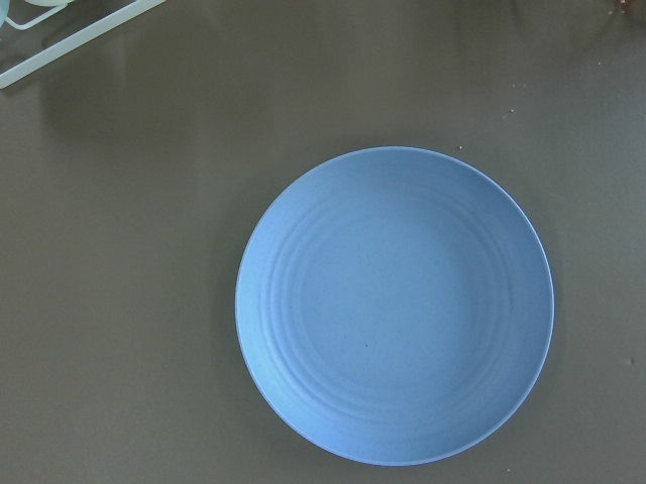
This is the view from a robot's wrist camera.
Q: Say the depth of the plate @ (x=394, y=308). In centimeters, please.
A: ~35.7 centimeters
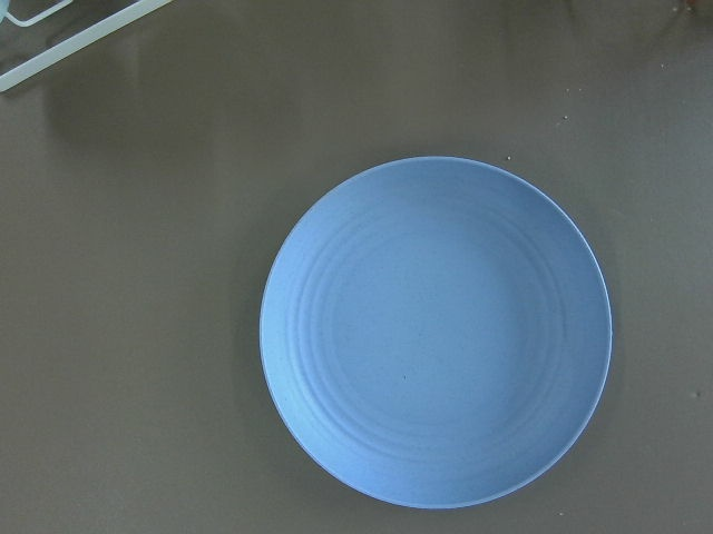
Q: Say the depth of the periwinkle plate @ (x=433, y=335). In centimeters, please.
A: ~35.7 centimeters
